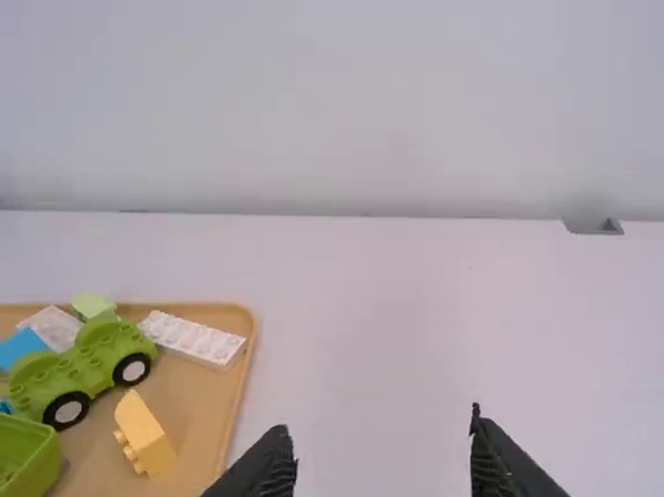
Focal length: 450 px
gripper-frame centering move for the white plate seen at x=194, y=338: 16 cm left, then 14 cm down
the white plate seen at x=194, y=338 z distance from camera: 38 cm
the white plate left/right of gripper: Left
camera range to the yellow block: 28 cm
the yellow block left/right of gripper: Left
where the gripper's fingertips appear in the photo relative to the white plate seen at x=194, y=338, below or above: Below
